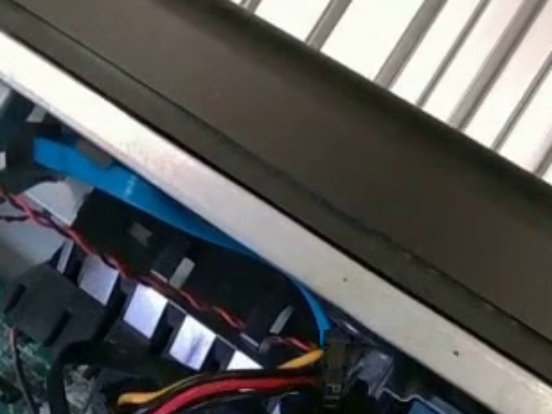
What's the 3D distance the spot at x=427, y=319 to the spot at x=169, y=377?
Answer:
4.5 inches.
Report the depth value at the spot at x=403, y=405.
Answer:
6.6 inches.
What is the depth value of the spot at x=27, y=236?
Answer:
14.0 inches.
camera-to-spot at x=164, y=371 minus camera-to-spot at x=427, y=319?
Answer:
3.5 inches.
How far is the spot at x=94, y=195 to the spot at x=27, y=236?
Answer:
4.9 inches.
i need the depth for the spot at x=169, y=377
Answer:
9.4 inches.
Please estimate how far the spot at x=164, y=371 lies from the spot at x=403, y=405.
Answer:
4.0 inches.
